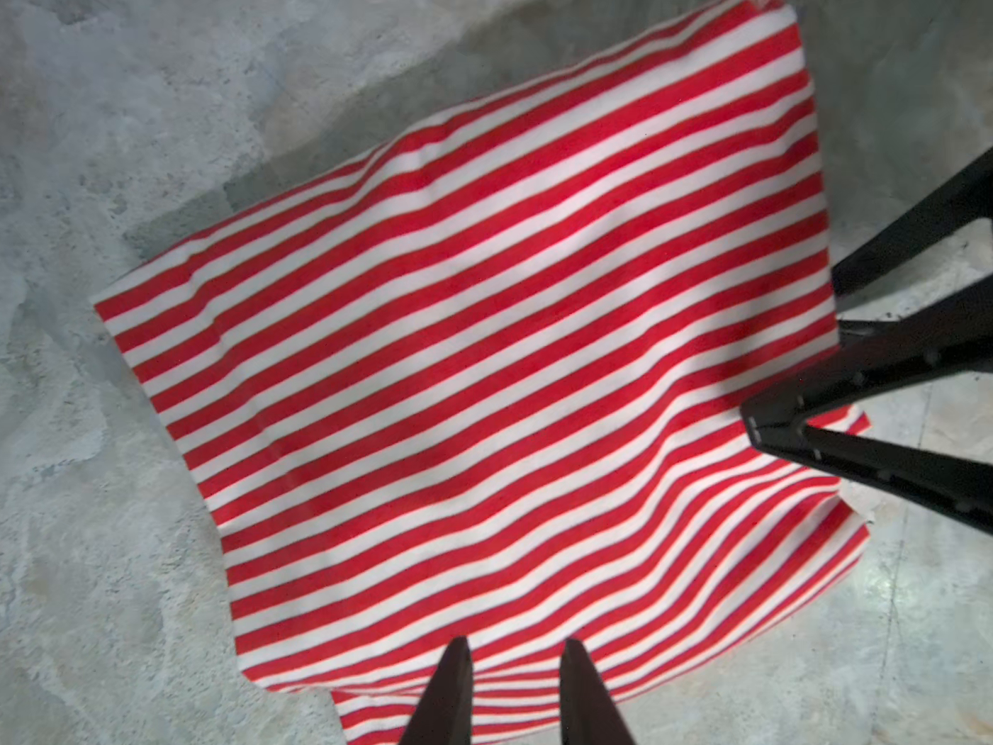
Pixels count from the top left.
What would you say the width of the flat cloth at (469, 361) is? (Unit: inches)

8.2 inches.

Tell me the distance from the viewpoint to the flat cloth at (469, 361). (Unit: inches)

5.6 inches.

